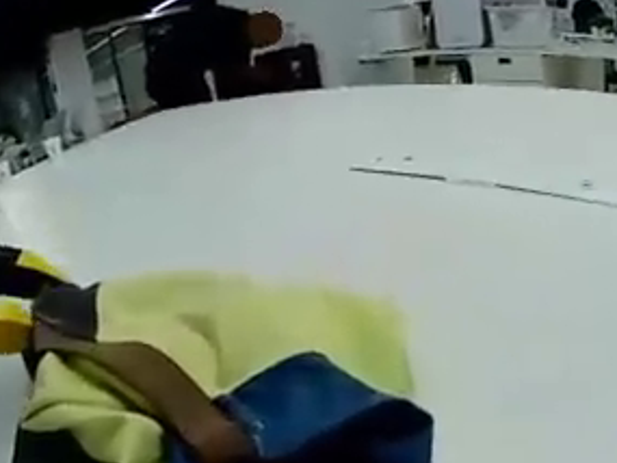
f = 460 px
**Question:** Camera-to-surface at (219, 182) range?
**Answer:** 23.3 inches.

**Question:** Depth comparison between the surface at (137, 282) and the surface at (457, 107): which is farther?
**Answer:** The surface at (457, 107).

**Question:** Measure how much further back the surface at (18, 208) is relative to the surface at (243, 254).
**Answer:** 18.7 inches.

**Question:** So how far away from us is the surface at (353, 241) in this picture?
**Answer:** 13.8 inches.

